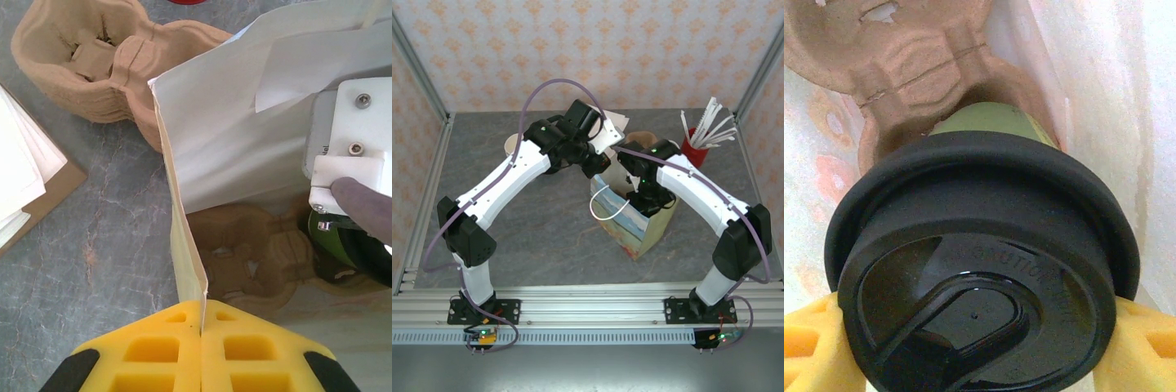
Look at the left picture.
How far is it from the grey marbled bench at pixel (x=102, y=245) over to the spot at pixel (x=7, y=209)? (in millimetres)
96 mm
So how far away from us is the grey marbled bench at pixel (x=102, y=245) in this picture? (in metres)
0.336 m
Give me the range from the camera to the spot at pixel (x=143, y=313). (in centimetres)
32.3 cm
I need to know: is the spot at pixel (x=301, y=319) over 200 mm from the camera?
yes
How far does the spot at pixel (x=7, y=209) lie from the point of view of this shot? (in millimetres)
284 mm
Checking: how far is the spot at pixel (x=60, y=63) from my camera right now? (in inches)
11.9 in
